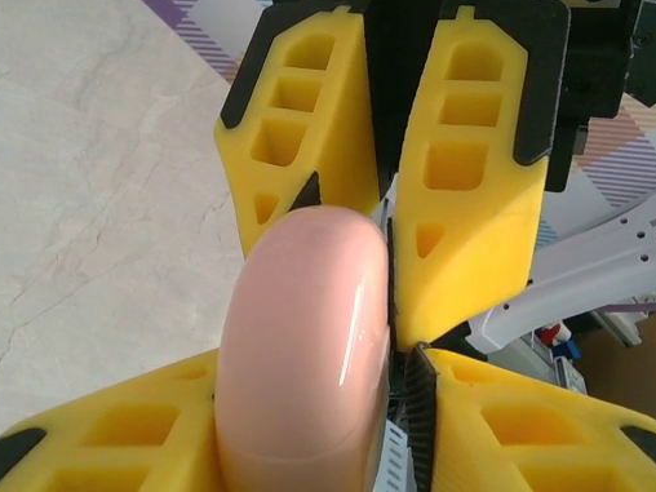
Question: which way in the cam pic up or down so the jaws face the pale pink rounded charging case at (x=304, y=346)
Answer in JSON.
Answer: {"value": "up"}

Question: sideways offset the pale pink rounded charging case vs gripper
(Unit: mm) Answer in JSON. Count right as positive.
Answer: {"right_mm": -4}

